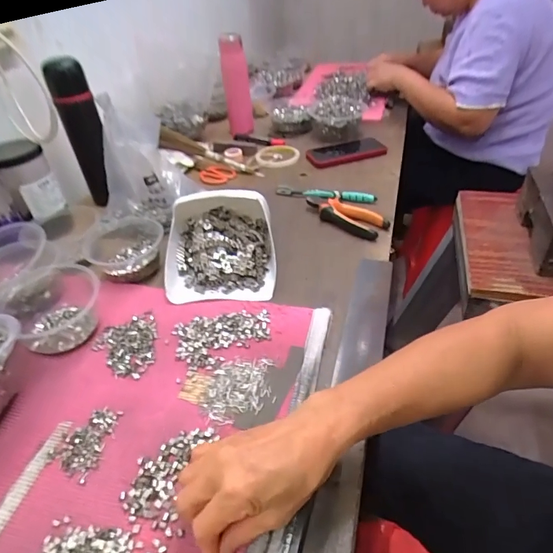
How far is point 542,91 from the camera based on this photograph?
3.279ft

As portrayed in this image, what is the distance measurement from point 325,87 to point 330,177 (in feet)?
1.845

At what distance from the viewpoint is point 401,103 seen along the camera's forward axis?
1.174m

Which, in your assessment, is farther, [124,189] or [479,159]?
[479,159]

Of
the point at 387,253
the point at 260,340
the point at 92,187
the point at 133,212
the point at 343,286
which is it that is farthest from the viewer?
the point at 92,187

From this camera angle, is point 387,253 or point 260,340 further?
point 387,253

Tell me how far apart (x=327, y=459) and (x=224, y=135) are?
881 mm

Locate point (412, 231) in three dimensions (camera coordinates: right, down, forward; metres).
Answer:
(0.497, -0.164, 1.468)

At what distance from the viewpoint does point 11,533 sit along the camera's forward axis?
33.3 cm

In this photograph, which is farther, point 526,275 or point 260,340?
point 526,275

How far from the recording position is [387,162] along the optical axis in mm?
864

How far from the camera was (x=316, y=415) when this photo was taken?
30.9cm

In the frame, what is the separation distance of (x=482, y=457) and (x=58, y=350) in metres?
0.534

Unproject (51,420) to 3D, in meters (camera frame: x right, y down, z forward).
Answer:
(-0.234, 0.149, 0.417)

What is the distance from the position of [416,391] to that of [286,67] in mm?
1408

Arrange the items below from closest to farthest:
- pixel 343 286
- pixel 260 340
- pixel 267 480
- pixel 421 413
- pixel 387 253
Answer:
pixel 267 480 < pixel 421 413 < pixel 260 340 < pixel 343 286 < pixel 387 253

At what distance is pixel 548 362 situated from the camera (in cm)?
33.2

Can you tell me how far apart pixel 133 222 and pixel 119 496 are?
1.421ft

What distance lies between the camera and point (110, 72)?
900 millimetres

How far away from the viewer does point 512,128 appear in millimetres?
1036

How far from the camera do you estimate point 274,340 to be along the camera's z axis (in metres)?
0.474

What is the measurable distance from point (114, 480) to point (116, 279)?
0.943ft

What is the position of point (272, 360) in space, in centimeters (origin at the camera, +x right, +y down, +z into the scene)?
(-0.5, 9.4, 45.2)
